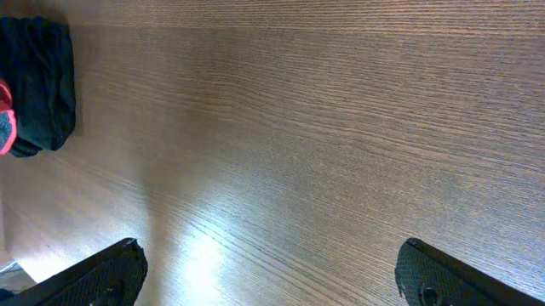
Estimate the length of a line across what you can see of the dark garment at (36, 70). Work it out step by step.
Actual size ≈ 22.8 cm
Edges: (33, 19), (41, 148)
Size in pixels = sqrt((41 - 33)^2 + (148 - 19)^2) = 129 px
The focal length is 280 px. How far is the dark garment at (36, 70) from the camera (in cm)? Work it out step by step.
Distance = focal length * actual size / size in pixels = 280 * 22.8 / 129 = 49.5 cm
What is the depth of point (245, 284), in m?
0.35
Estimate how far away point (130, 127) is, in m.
0.44
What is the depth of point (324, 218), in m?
0.29
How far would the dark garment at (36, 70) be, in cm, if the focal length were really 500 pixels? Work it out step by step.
Distance = focal length * actual size / size in pixels = 500 * 22.8 / 129 = 88.4 cm
